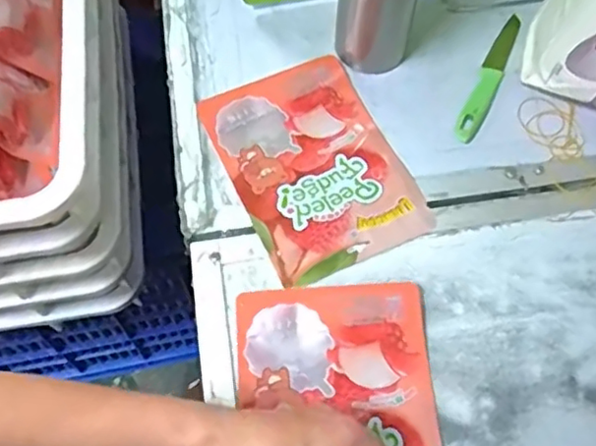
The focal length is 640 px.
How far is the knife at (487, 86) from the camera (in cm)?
67.2
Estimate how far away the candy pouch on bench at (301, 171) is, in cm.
62.1
